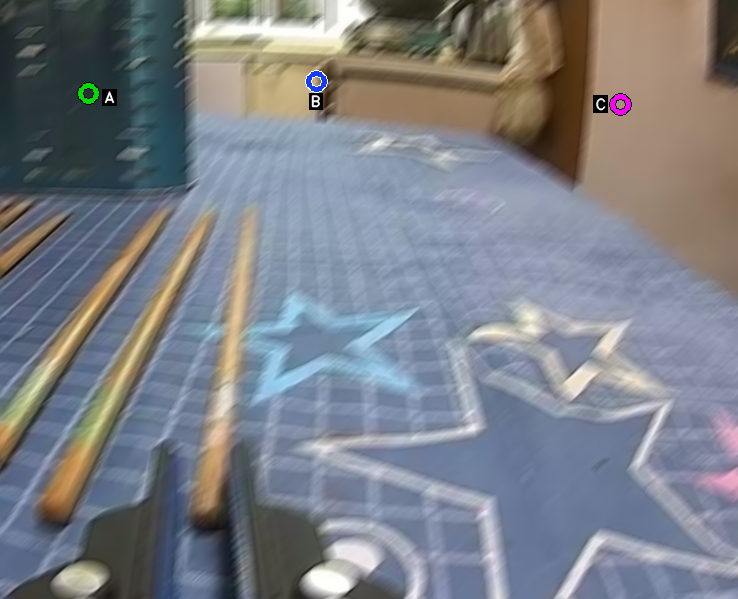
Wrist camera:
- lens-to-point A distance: 12.8in
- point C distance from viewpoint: 51.7in
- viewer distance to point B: 112.1in
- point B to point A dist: 105.8in
